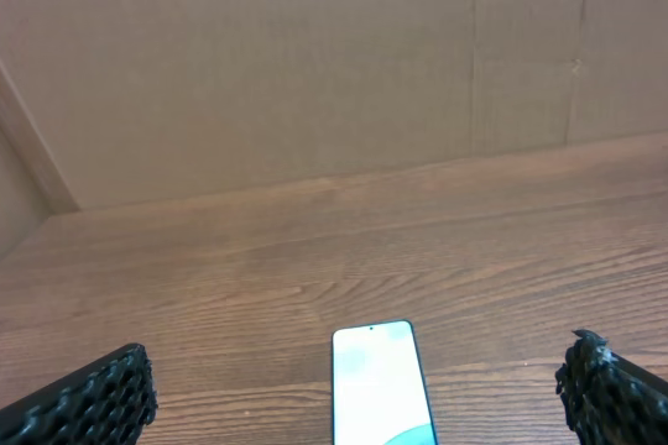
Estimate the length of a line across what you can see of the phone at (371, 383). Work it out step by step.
Actual size ≈ 7.3 cm
Edges: (333, 384), (423, 382)
Apparent size = √((423 − 333)² + (384 − 382)²) = 90 px
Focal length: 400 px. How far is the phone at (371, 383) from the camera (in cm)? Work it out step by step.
Distance from the camera = focal length × actual size / apparent size = 400 × 7.3 / 90 = 32.4 cm
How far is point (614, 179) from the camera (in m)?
0.521
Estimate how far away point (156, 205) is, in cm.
66.2
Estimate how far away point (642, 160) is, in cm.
54.9
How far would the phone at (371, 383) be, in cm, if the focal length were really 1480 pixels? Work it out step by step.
Distance from the camera = focal length × actual size / apparent size = 1480 × 7.3 / 90 = 120.0 cm
